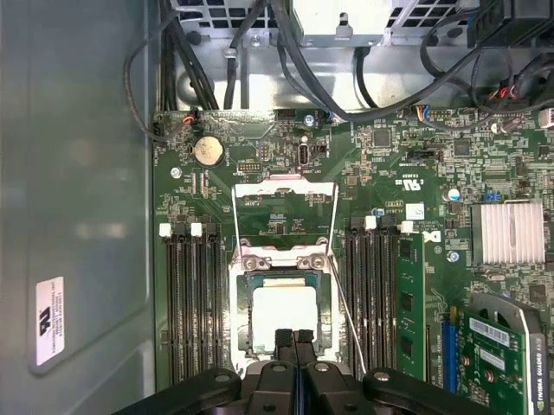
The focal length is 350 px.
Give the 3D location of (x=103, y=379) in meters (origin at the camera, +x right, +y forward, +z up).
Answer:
(-0.086, 0.170, -0.084)

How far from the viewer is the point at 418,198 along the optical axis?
244 mm

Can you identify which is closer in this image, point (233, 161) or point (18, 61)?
point (18, 61)

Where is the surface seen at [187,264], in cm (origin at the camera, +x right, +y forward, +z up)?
(-6.0, 23.6, -3.7)

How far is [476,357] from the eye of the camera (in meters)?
0.207

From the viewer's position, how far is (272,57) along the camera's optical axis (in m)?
0.259

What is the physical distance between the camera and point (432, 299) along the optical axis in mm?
242

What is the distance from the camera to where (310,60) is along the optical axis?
0.259 meters

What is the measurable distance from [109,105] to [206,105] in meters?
0.083

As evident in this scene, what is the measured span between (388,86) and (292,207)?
12.0 centimetres

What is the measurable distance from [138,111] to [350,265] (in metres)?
0.176

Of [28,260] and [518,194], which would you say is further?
[518,194]

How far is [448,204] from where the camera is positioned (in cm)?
24.4

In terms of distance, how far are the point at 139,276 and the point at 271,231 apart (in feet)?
0.300

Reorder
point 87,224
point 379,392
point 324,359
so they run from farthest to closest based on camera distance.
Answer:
point 324,359
point 87,224
point 379,392

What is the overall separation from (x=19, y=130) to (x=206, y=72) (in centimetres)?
17.2

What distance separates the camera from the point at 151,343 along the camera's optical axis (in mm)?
235

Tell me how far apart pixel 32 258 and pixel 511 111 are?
0.289m

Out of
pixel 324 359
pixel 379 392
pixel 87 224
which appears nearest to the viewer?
pixel 379 392

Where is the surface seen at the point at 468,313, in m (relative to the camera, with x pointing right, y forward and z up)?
(0.122, 0.215, -0.065)

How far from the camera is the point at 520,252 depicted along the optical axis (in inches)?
9.22

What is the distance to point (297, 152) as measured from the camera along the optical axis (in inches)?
9.53
